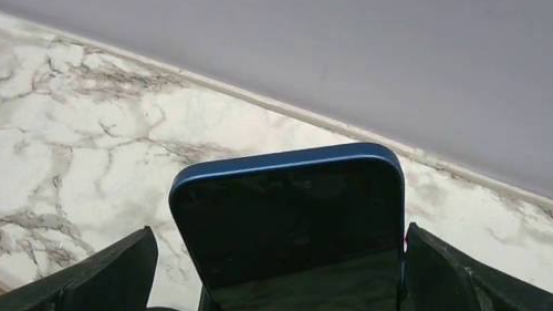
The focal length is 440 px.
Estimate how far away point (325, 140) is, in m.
0.442
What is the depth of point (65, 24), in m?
0.505
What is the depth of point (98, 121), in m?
0.456
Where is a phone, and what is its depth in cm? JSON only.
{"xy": [292, 235], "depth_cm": 13.8}
